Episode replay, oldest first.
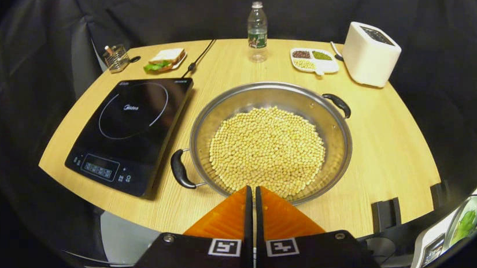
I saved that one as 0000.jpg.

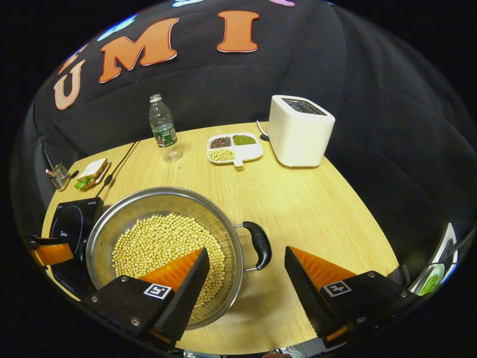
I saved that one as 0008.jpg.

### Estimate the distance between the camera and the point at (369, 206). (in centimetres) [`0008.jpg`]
57.7 cm

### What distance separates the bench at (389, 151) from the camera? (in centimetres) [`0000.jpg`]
31.0 cm

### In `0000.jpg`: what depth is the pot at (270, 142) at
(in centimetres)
35.1 cm

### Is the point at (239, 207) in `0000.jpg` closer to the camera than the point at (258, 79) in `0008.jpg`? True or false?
true

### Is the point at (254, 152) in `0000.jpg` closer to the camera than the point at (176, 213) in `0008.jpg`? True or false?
false

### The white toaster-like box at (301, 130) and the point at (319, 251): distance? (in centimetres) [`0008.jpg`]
26.3 cm

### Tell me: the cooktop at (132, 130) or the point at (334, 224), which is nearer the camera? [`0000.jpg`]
the point at (334, 224)

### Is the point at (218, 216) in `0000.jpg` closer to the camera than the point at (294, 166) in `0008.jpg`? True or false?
true

